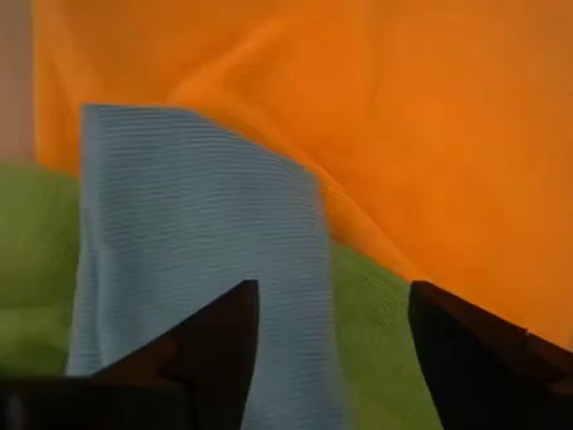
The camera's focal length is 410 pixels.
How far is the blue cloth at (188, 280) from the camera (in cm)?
13.9
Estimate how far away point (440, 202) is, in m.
0.20
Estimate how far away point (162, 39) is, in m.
0.19
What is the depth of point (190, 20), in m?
0.20
